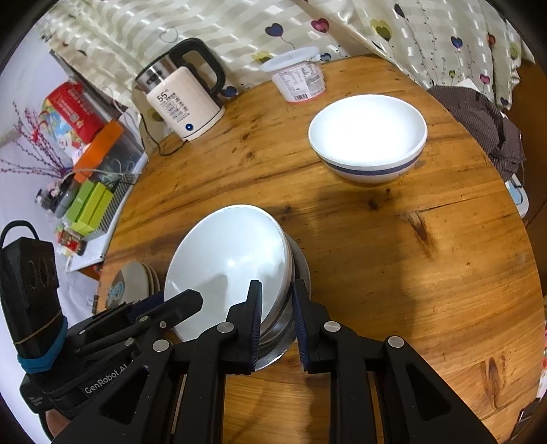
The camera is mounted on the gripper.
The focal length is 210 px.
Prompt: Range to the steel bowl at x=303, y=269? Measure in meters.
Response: 0.142

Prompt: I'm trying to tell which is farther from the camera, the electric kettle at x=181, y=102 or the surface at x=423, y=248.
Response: electric kettle at x=181, y=102

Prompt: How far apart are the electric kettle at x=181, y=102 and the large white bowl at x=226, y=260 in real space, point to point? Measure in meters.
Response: 0.424

